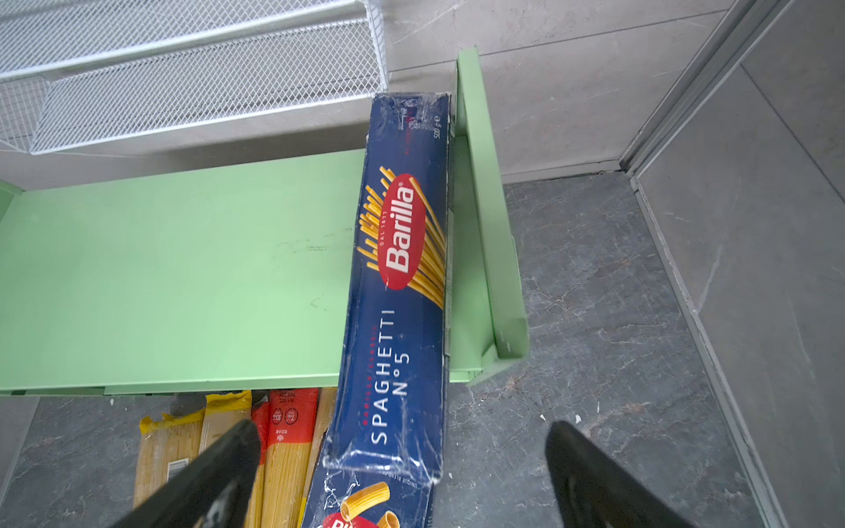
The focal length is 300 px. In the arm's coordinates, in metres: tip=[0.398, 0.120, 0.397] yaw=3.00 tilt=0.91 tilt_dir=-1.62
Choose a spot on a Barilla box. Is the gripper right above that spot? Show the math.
Barilla box: at (385, 431)
Where the gripper would land: (424, 424)
Offset right in the picture ≈ -0.022 m
Offset up in the picture ≈ -0.003 m
Picture right, in the arm's axes = (cos(yaw), sin(yaw)) = (cos(3.00), sin(3.00)) = (-0.990, 0.141)
Picture up, in the arm's axes = (-sin(yaw), cos(yaw)) = (-0.141, -0.990)
Move = offset right * picture right + offset up * picture up = -0.022 * (-0.990, 0.141) + (-0.003) * (-0.141, -0.990) = (0.022, 0.000) m
Target = tip + move = (0.398, 0.120) + (0.022, 0.000) = (0.420, 0.120) m
Length of the move = sqrt(0.022^2 + 0.000^2) = 0.022 m
Lined up (within 0.02 m)? 0.022 >= 0.02, so no
